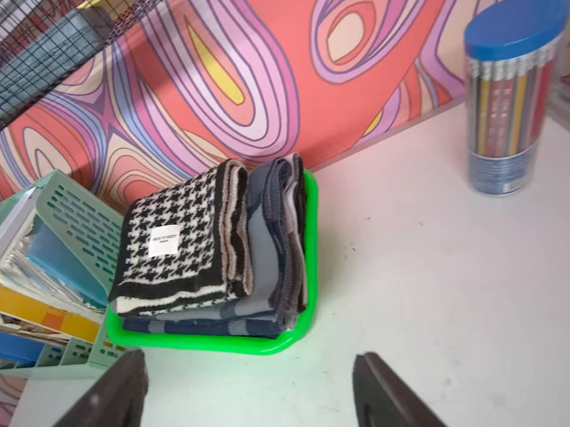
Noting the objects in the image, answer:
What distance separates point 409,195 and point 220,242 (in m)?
0.309

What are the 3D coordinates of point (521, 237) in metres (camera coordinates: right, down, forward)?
(0.281, 0.027, 0.367)

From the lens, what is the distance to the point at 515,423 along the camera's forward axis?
0.925 feet

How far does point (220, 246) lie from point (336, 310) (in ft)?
0.631

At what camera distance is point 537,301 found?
1.073ft

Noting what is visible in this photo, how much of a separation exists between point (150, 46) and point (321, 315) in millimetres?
467

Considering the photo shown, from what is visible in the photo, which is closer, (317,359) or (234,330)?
(234,330)

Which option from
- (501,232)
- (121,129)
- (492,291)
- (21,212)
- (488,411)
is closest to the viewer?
(488,411)

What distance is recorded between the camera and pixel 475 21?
295 mm

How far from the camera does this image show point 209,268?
0.319 meters

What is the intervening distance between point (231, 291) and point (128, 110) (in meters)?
0.378

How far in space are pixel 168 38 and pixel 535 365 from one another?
59.1cm

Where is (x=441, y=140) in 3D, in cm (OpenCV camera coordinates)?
(25.7, -11.5, 49.4)

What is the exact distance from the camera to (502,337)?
321mm

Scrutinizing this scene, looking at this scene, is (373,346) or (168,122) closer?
(373,346)

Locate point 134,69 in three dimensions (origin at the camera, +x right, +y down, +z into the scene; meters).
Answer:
(-0.252, -0.224, 0.436)

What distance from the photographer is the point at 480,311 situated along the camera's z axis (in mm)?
340

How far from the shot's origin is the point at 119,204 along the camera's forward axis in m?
0.617

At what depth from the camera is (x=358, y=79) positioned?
1.638ft

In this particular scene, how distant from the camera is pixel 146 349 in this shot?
0.498 m

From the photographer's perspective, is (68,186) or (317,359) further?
(68,186)

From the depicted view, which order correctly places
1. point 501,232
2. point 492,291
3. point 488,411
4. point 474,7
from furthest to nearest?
point 474,7 → point 501,232 → point 492,291 → point 488,411

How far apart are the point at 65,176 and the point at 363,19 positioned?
21.97 inches
